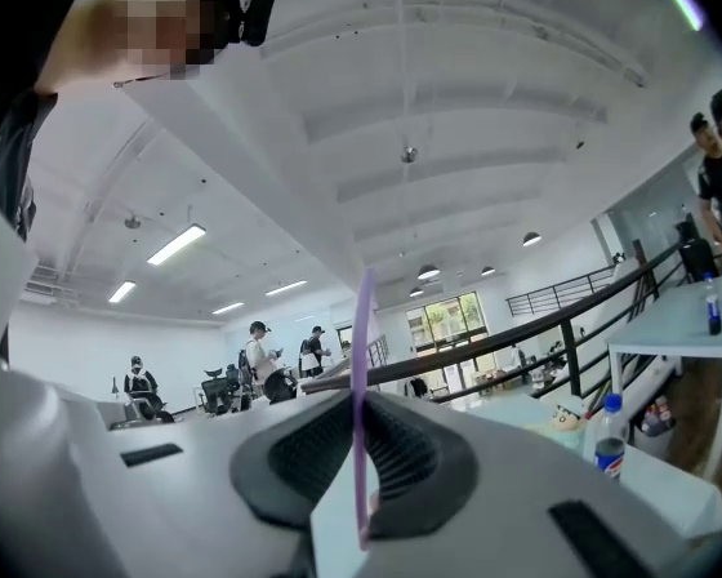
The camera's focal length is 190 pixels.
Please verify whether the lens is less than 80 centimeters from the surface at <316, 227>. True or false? false
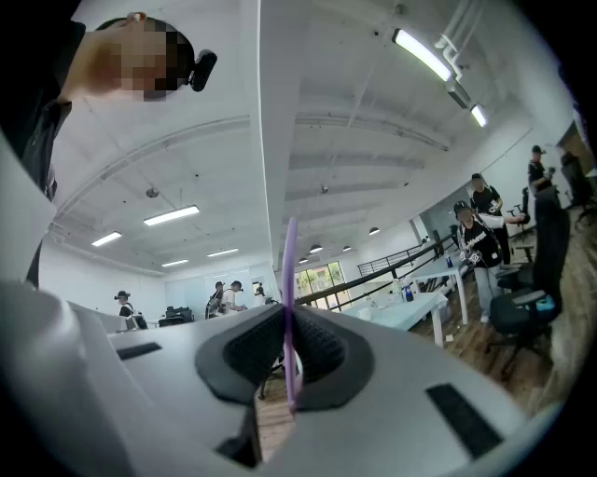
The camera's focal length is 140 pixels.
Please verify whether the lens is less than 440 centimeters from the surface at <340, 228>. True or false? false
